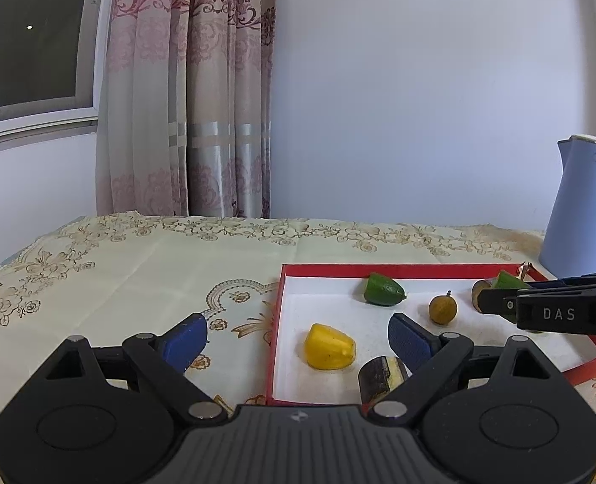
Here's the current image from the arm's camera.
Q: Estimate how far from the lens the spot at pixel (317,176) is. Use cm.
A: 122.2 centimeters
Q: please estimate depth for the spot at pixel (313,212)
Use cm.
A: 127.5 centimeters
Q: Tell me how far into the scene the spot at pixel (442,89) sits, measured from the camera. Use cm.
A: 91.1 centimeters
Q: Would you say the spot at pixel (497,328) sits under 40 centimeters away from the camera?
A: yep
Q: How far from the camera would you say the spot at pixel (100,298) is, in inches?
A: 12.1 inches
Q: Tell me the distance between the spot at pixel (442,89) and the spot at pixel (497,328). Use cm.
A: 93.1 centimeters
